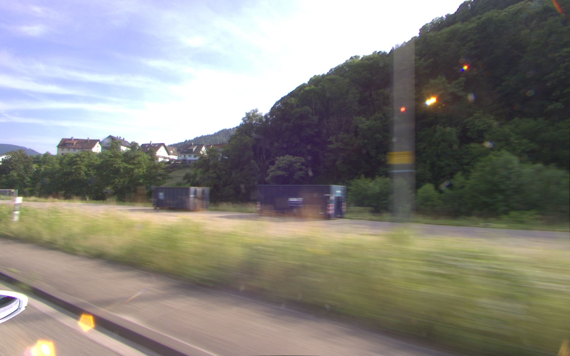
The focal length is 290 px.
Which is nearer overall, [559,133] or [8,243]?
[8,243]

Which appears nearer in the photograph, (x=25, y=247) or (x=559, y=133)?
(x=25, y=247)

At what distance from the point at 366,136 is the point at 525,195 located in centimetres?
4592

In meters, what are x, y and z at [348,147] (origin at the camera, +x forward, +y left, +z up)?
(71.80, -15.69, 8.54)

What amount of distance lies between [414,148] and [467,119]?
13.8m

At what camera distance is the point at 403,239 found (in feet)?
45.7

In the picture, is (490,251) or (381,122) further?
(381,122)

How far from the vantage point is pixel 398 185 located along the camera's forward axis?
32.4m

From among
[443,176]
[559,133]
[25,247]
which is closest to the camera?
[25,247]

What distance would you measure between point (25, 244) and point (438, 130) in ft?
235

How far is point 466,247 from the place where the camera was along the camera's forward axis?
36.8 feet

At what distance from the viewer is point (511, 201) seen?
29810mm

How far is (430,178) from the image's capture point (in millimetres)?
60999

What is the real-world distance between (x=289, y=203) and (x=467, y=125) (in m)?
61.7

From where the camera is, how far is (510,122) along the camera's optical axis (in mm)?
57855

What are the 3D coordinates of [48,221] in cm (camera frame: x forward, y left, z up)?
(767, 624, -96)

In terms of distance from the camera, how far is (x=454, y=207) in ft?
99.8

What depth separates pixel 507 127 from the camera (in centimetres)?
5590

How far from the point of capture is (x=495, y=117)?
69458 mm

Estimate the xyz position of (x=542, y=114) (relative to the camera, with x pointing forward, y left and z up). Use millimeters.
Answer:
(67277, -59449, 15246)

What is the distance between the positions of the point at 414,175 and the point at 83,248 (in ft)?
216

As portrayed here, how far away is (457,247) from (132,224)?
11.1 metres

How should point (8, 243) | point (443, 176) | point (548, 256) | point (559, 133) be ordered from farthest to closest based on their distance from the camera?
1. point (443, 176)
2. point (559, 133)
3. point (548, 256)
4. point (8, 243)
